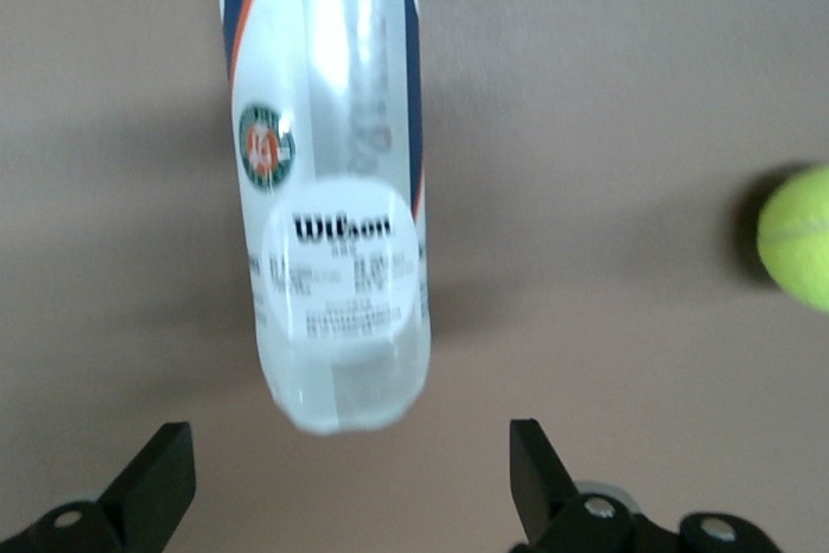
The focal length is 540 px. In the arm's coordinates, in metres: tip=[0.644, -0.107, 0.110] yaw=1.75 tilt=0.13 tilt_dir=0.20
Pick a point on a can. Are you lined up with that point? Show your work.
Can: pixel (335, 177)
Going straight down, the gripper lands at: (358, 362)
Gap right in the picture: about -0.006 m
Gap up in the picture: about 0.071 m
Picture right, in the arm's axes = (cos(yaw), sin(yaw)) = (cos(1.75), sin(1.75)) = (-0.178, 0.984)
Picture up, in the arm's axes = (-sin(yaw), cos(yaw)) = (-0.984, -0.178)
Move = gap right * picture right + gap up * picture up = -0.006 * (-0.178, 0.984) + 0.071 * (-0.984, -0.178) = (-0.069, -0.019) m
Goal = tip + move = (0.644, -0.107) + (-0.069, -0.019) = (0.575, -0.126) m
Length of the move = sqrt((-0.069)^2 + (-0.019)^2) = 0.072 m
Lined up (within 0.02 m)? 0.072 >= 0.02, so no
